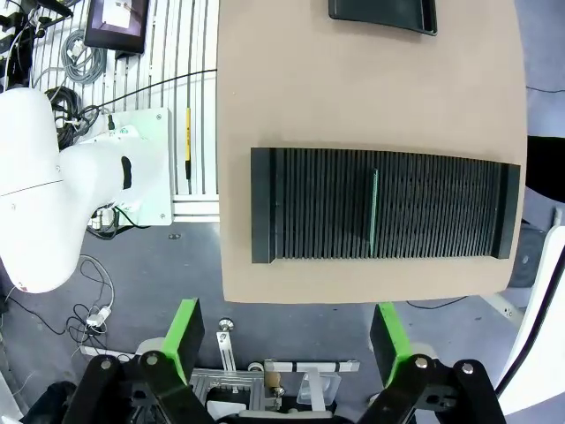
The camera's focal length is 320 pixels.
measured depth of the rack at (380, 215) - 49.8 centimetres.
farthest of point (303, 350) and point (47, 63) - Point (303, 350).
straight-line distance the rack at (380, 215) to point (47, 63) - 84.6 centimetres.
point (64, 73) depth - 56.7 centimetres.
